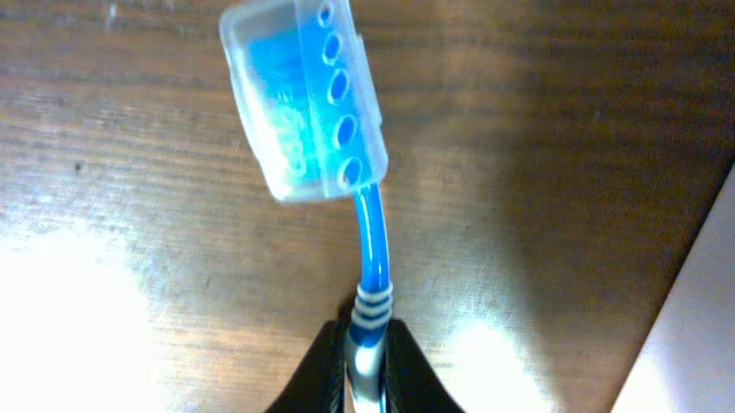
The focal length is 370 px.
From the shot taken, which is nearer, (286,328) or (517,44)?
(517,44)

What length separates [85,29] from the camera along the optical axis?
0.072 m

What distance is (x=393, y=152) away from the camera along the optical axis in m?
0.084

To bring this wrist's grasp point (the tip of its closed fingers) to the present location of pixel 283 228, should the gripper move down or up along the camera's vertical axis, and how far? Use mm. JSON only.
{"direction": "up", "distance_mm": 29}

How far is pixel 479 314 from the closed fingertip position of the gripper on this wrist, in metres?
0.032

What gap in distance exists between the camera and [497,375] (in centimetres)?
10.8

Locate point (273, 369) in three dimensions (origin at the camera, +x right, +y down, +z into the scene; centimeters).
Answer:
(-2.6, 4.5, 10.3)

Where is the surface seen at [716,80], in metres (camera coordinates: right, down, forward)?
(0.078, -0.028, 0.083)

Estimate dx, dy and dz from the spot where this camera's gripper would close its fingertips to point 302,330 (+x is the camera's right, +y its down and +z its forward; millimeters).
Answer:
(-17, -1, 4)

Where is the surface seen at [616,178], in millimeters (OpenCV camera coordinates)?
(60, -7, 89)

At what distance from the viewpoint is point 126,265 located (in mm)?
90

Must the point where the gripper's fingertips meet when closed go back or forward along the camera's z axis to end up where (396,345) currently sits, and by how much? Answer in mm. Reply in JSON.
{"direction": "back", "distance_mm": 18}

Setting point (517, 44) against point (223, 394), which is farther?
point (223, 394)

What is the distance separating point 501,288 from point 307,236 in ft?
0.172

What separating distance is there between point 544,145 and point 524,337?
0.054 meters

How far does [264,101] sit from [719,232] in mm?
111

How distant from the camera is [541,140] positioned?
0.279 ft

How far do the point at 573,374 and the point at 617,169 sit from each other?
0.062m

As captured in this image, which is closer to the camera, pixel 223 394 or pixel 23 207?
pixel 23 207

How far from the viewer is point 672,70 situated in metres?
0.081

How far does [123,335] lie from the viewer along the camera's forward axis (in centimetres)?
9.7

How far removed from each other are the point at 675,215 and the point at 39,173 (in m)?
0.151

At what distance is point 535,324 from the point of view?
0.103 meters

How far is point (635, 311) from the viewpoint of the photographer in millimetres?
103

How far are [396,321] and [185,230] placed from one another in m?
0.055
